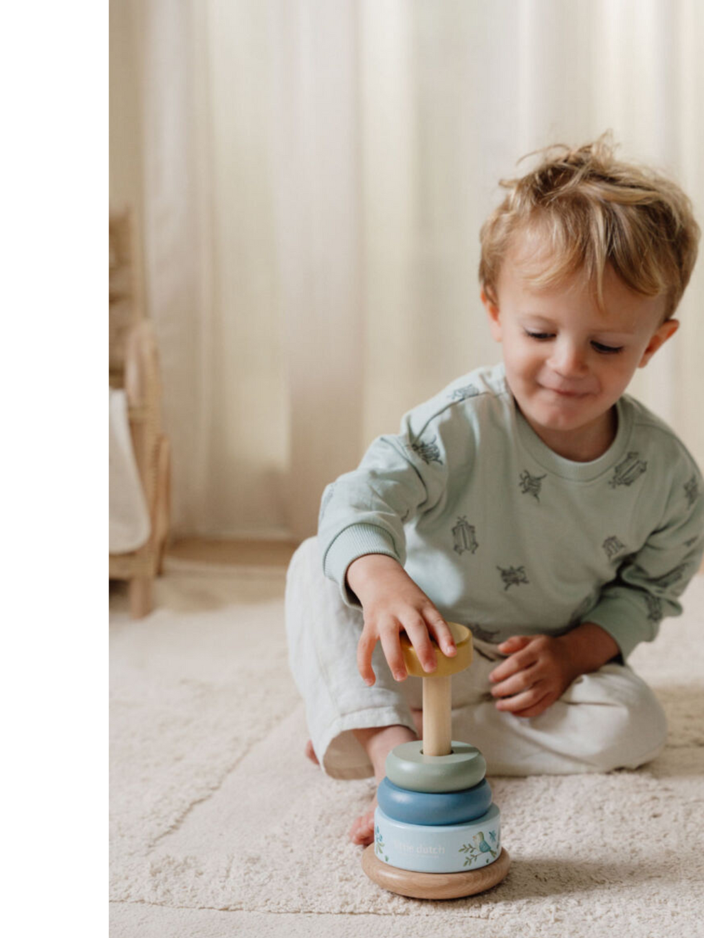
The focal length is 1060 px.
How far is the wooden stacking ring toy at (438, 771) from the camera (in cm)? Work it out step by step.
Opposite edges: (403, 636), (447, 900)
True size ≈ 17.9 cm
Size in pixels = √((447 - 403)² + (900 - 636)²) = 268 px
Distance = focal length · true size / size in pixels = 1060 · 17.9 / 268 = 70.8 cm
